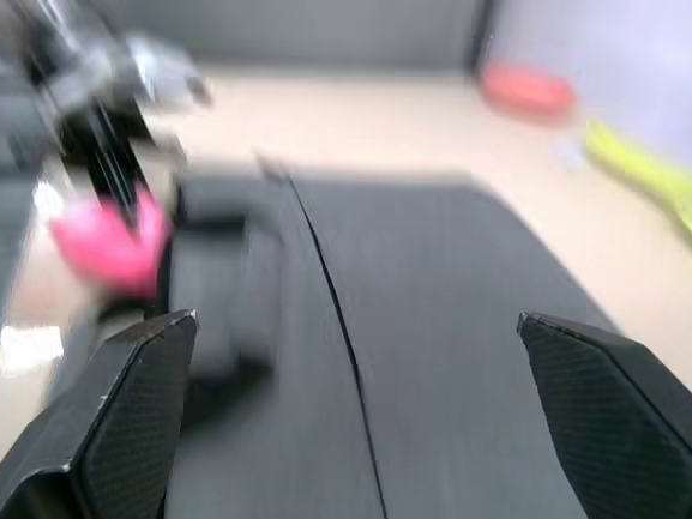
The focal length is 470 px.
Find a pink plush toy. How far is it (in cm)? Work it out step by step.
Pixel: (86, 252)
Edge pixels: (67, 261), (167, 238)
Size in the image = sqrt((167 - 67)^2 + (261 - 238)^2) = 103 px
Physical size: about 6.4 cm
Distance = focal length * physical size / size in the image = 470 * 6.4 / 103 = 29.2 cm
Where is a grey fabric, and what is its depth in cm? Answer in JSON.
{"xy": [435, 269], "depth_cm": 36.4}
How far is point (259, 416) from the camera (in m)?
0.245
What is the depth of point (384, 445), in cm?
23.9
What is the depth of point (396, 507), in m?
0.213
